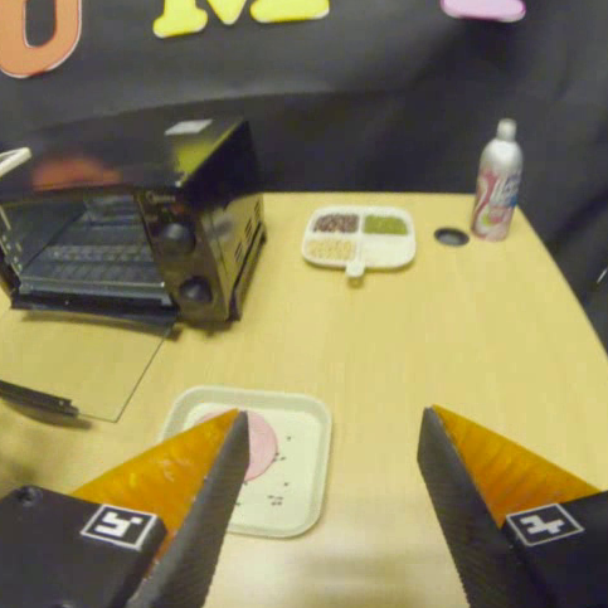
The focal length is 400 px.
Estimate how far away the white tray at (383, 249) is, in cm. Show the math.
True size ≈ 15.6 cm
Edges: (302, 241), (414, 241)
Apparent size = 414 - 302 = 112 px
Distance from the camera = focal length · true size / apparent size = 400 · 15.6 / 112 = 55.7 cm
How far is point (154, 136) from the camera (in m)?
0.458
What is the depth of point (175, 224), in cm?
34.6
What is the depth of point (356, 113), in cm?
67.9
